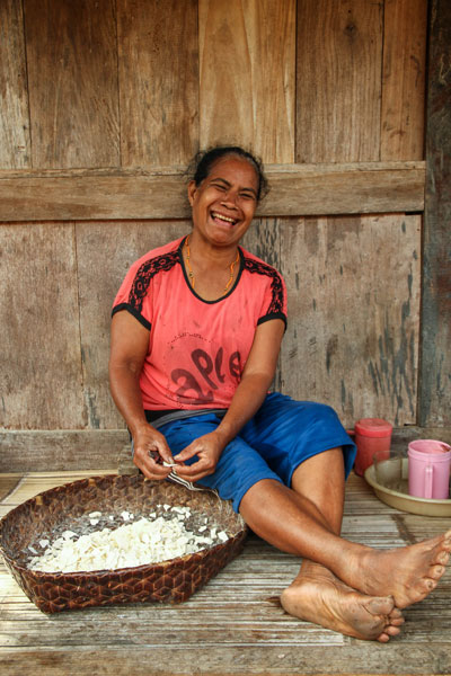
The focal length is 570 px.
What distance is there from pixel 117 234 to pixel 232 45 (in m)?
0.98

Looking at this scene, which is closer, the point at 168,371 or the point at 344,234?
the point at 168,371

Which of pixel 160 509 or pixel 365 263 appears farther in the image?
pixel 365 263

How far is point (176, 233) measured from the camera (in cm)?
265

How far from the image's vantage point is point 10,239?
2.66 meters

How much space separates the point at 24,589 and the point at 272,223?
70.8 inches

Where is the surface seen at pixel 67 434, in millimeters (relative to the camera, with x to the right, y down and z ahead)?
(-777, 473, 2789)

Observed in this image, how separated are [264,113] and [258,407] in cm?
135

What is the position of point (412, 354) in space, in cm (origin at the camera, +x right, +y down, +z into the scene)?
(90, 8, 275)

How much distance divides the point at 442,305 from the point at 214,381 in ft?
3.90

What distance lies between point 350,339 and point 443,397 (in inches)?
20.8

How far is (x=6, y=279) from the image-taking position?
2.70 meters

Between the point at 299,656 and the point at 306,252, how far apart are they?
1723 millimetres

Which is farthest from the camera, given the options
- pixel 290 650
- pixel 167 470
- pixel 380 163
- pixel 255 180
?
pixel 380 163

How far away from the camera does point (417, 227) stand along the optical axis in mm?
2654

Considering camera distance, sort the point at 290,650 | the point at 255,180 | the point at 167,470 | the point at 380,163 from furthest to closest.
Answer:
the point at 380,163, the point at 255,180, the point at 167,470, the point at 290,650

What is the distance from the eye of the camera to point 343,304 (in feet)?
8.95

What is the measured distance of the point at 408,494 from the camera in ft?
7.90

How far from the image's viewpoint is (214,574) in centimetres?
180

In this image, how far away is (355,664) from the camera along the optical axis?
1.48 m

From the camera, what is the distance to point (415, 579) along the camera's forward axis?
57.1 inches

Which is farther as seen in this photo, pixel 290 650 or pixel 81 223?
pixel 81 223

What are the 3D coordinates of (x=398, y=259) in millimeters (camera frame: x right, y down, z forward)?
(817, -370, 2684)
